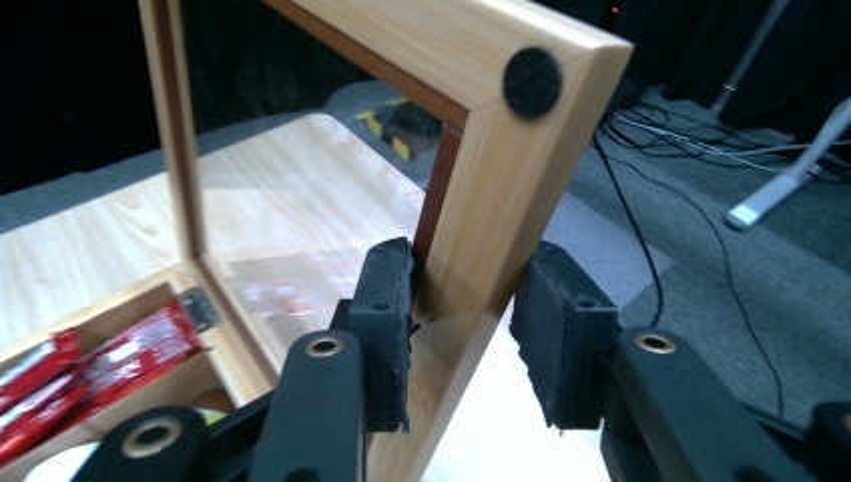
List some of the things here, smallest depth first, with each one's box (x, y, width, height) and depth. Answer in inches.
1. red snack packet: [0, 386, 86, 80]; 9.3 in
2. red snack packet: [0, 329, 80, 85]; 10.1 in
3. white metal stand leg: [725, 98, 126, 131]; 55.5 in
4. white metal stand leg: [713, 0, 76, 112]; 61.9 in

